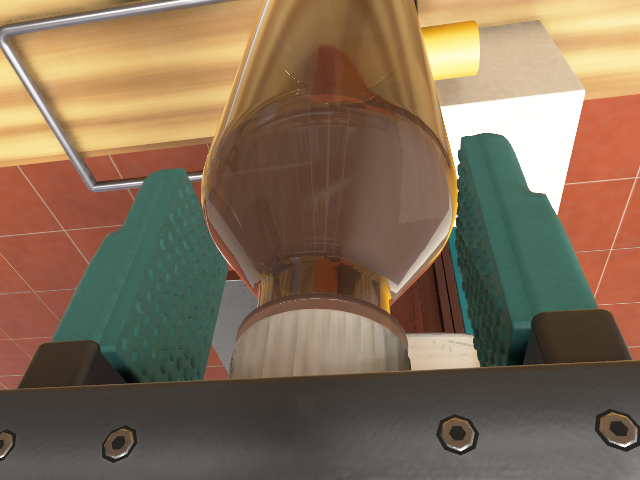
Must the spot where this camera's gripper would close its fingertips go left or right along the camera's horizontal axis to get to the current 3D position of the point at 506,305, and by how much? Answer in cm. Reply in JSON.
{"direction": "right", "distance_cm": 2.7}

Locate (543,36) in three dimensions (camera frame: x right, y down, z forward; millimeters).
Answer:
(179, -163, 402)

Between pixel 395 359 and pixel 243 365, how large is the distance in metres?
0.026

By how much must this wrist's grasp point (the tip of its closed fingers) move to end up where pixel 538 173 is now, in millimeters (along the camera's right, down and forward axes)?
(168, -44, 259)

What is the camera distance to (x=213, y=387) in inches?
2.74

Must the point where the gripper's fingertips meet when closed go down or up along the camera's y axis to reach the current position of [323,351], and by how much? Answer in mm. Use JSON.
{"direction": "down", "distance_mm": 25}

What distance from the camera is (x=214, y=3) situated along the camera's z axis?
417 millimetres

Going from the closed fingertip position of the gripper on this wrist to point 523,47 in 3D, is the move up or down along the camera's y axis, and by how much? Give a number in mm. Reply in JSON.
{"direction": "up", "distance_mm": 144}

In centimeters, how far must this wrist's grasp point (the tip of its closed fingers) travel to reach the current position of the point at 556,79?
29.7

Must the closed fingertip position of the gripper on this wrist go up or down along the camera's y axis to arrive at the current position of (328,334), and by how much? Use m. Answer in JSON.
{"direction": "down", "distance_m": 0.023}

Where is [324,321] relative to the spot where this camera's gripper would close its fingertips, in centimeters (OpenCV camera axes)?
(-0.2, 2.1, -4.7)

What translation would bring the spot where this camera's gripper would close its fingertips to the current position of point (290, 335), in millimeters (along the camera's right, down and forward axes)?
(-7, 24, -48)

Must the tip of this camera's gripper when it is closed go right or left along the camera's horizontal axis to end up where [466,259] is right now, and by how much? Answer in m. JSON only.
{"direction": "right", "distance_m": 0.033}

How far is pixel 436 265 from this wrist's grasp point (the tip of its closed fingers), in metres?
0.626

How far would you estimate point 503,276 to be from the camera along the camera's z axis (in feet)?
0.274

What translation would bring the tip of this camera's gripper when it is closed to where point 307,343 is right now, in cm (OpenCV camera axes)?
(-0.4, 2.4, -5.0)

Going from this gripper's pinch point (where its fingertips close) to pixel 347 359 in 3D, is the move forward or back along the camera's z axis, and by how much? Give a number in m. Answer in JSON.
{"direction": "back", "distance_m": 0.052}

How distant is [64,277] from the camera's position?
188.5cm
